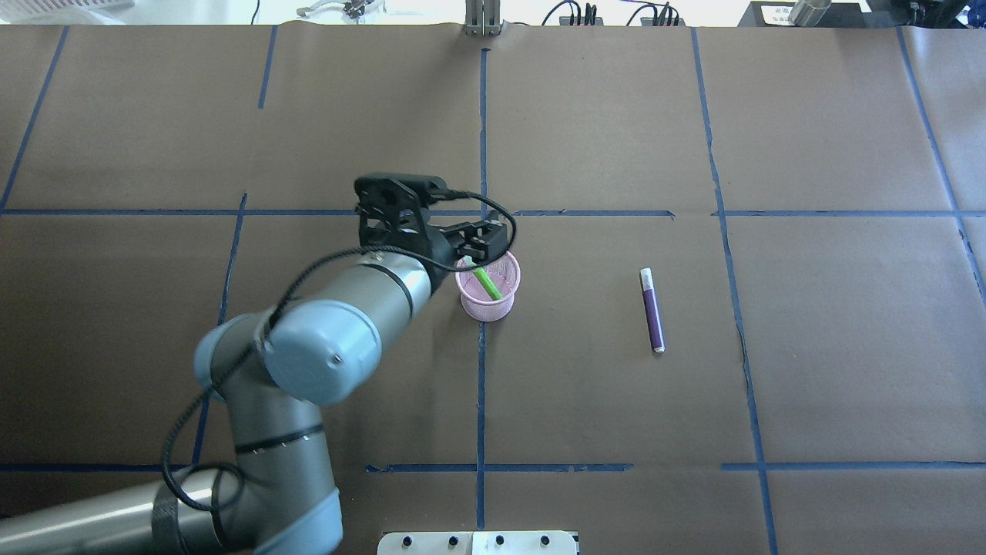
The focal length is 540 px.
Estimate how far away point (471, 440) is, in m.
0.768
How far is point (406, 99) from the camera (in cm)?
97.9
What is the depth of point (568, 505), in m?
0.740
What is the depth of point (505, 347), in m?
0.820
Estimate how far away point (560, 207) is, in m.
0.902
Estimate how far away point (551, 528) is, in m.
0.720
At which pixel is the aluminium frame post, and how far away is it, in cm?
(482, 17), 99.3 cm
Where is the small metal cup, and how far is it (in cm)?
(807, 13), 107.8 cm
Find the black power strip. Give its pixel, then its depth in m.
(575, 18), 1.131 m
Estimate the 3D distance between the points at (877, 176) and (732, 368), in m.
0.449
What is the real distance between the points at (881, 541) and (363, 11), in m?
1.324
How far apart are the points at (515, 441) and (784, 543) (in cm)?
38.6
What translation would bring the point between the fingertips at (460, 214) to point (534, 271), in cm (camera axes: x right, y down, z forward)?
10.7, 6.9, 18.5
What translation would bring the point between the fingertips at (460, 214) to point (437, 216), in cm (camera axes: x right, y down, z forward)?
-5.2, -2.3, 22.2
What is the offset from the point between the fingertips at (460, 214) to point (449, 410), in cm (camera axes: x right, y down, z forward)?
-2.3, 27.2, 11.3
